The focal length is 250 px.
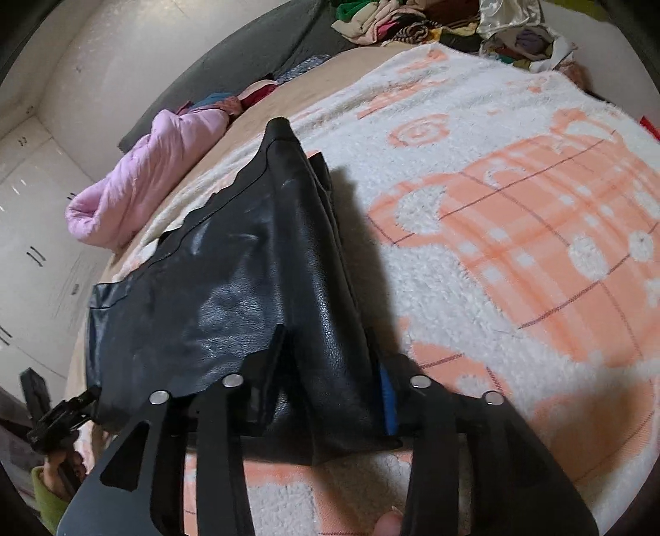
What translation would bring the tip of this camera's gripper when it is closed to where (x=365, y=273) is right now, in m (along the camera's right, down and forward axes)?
(0.021, -0.035, 0.019)

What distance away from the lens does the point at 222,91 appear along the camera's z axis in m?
1.421

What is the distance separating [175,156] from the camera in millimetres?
830

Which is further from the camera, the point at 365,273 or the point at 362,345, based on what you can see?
the point at 365,273

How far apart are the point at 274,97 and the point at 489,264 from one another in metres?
1.249

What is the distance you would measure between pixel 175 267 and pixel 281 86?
1.501 metres

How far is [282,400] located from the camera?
0.310 feet

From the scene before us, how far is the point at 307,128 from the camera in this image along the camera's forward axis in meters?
0.345

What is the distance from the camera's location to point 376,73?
414mm

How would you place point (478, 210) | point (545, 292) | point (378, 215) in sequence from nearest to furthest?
point (545, 292), point (478, 210), point (378, 215)

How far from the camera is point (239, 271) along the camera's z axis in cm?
15.0

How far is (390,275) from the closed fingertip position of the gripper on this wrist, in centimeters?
4.8

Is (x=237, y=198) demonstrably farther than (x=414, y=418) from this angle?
Yes

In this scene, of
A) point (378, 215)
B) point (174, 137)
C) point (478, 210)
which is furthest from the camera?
point (174, 137)

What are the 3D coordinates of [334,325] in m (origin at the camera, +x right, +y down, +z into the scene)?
(0.002, 0.021, 0.095)

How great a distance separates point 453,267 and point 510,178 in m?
0.081

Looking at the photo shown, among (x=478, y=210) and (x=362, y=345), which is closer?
(x=362, y=345)

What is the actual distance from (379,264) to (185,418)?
125 mm

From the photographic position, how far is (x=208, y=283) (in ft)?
0.529

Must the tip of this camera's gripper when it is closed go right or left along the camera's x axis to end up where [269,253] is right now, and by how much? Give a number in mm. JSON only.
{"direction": "left", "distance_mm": 35}

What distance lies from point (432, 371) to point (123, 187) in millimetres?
1154

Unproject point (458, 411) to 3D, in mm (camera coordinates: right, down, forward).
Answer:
(40, 44, 62)

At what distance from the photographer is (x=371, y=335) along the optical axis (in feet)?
0.356

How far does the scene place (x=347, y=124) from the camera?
0.297 metres

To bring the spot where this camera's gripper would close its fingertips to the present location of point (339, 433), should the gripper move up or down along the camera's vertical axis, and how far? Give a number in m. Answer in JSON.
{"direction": "down", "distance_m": 0.025}

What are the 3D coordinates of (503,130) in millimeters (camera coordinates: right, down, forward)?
(150, -121, 152)

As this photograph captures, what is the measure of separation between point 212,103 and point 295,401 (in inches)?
59.33
